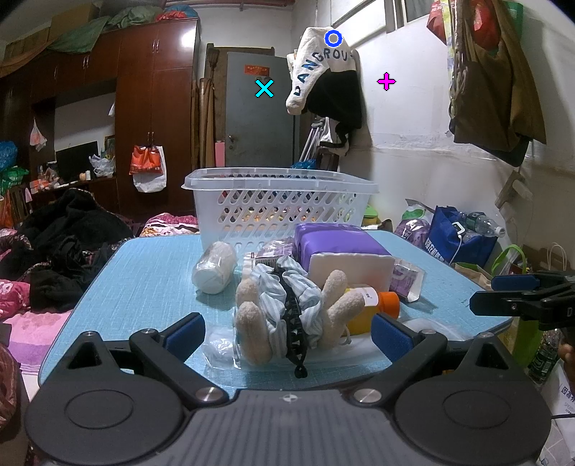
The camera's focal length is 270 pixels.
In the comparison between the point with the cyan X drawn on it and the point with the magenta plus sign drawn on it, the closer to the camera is the point with the magenta plus sign drawn on it.
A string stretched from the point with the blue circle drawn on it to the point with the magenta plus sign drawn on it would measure 45.3 centimetres.
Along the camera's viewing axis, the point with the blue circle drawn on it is 118.7 centimetres out.
